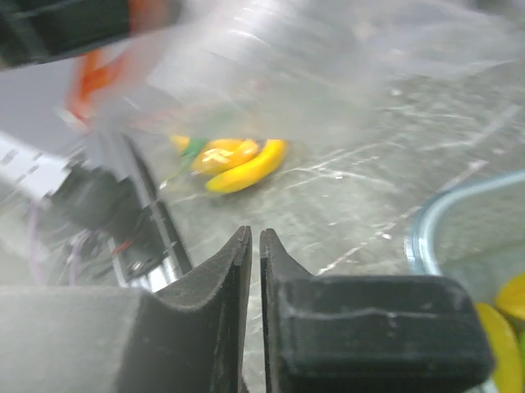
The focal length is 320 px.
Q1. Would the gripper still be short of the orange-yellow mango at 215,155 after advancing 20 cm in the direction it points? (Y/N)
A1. Y

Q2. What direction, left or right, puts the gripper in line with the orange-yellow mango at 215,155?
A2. left

